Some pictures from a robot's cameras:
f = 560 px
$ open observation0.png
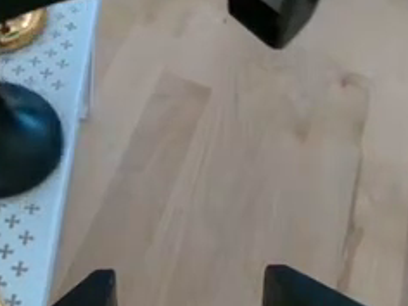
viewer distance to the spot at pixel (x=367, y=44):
23.6 inches
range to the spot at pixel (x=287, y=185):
18.7 inches
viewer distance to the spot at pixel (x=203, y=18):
22.6 inches
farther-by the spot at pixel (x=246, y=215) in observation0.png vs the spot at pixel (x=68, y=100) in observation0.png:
5.7 inches
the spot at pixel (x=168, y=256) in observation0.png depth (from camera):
16.3 inches
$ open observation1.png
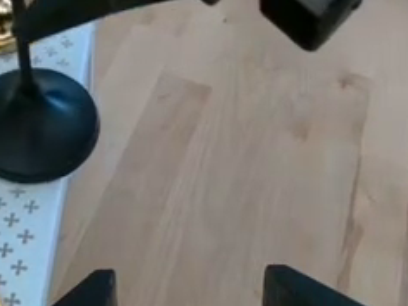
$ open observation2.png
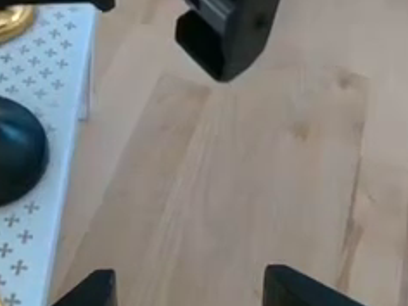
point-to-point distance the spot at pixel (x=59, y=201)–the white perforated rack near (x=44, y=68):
3.5 inches
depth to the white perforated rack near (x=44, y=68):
12.4 inches
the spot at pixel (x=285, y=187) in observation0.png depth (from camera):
18.6 inches
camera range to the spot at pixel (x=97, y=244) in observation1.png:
16.0 inches
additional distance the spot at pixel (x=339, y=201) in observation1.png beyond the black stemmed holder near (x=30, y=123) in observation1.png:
8.1 inches
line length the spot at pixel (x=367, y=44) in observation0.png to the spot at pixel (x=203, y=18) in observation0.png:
6.7 inches
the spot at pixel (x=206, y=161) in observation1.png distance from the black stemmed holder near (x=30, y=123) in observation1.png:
8.7 inches
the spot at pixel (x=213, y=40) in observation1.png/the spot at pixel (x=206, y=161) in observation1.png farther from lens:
The spot at pixel (x=213, y=40) in observation1.png
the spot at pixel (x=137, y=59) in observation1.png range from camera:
20.6 inches
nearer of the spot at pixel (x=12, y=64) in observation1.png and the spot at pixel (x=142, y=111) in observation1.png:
The spot at pixel (x=12, y=64) in observation1.png
